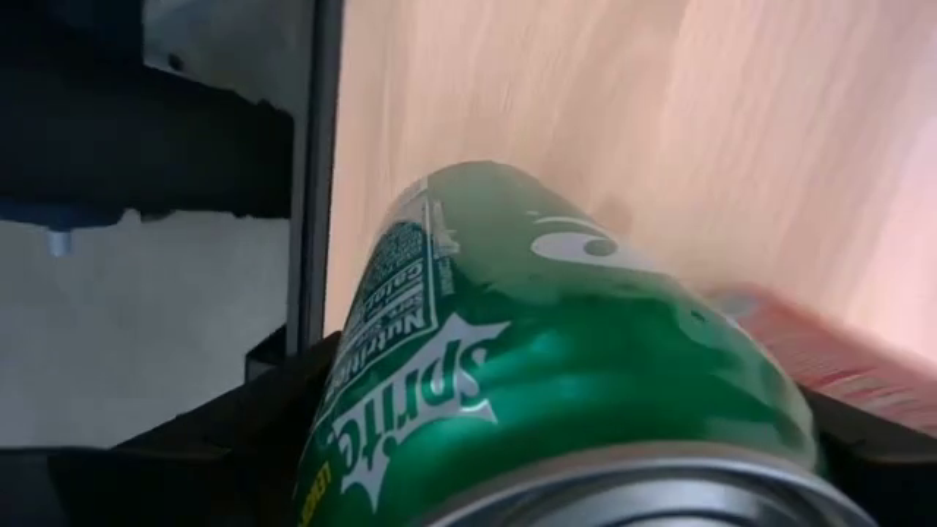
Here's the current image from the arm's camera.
Straight-line range from the fingertips to the green Sprite can located at (557, 382): 2.3 inches.
